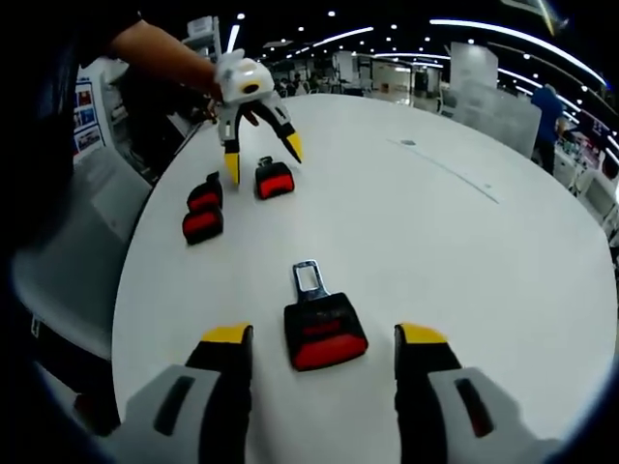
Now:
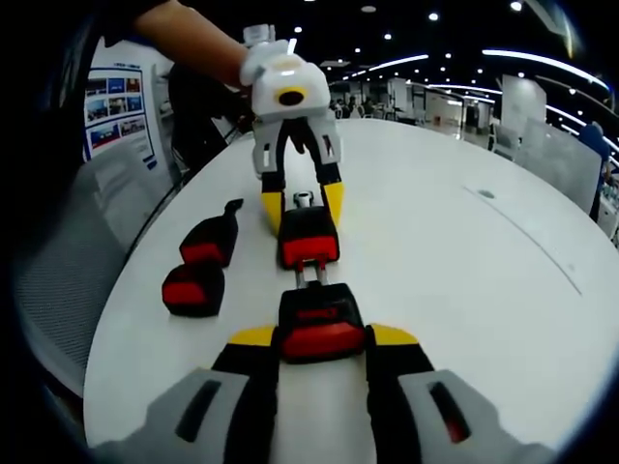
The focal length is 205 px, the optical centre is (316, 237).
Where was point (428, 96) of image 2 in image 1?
[375, 65]
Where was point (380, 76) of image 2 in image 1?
[324, 51]
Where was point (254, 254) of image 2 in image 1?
[239, 200]
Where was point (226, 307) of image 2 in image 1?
[228, 231]
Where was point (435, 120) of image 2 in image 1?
[383, 87]
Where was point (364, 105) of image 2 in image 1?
[309, 81]
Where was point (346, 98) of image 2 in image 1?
[291, 75]
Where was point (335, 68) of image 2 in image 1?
[278, 48]
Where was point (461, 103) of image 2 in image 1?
[410, 70]
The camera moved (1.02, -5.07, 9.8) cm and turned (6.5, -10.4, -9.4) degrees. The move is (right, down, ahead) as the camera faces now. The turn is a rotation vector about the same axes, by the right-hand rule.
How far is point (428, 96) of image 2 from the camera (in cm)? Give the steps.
Same point in image 1: (375, 65)
Lens distortion: too large to triangulate
Estimated depth ~ 421.3 cm
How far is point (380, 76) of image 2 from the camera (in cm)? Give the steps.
Same point in image 1: (324, 51)
Lens distortion: too large to triangulate
Estimated depth ~ 439.2 cm
